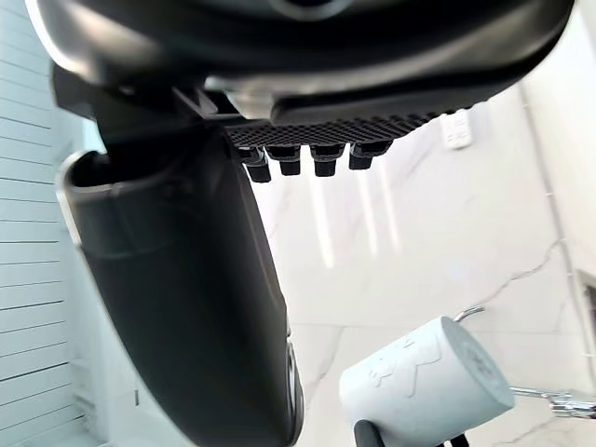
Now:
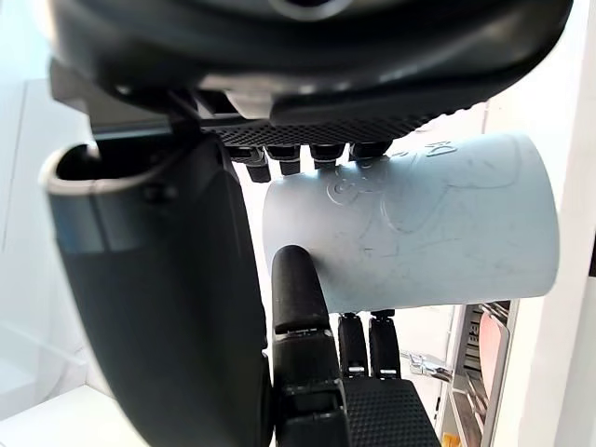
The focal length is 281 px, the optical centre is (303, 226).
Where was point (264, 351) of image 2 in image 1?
on the gripper
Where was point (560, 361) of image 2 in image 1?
out of view
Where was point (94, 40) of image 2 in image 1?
on the gripper
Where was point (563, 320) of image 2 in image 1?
out of view
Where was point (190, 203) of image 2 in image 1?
on the gripper
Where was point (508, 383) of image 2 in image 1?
out of view
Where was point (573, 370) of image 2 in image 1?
out of view
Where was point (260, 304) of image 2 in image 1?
on the gripper
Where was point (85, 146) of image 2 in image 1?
on the gripper
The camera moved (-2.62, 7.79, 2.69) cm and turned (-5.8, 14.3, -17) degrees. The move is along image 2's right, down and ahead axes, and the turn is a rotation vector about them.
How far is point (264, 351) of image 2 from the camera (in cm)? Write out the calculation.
In image 1: it moves with the camera, so can't triangulate
Depth by eye ≈ 6.9 cm
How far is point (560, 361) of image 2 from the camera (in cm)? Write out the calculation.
In image 1: out of view, so can't triangulate
Depth by eye ≈ 31.3 cm
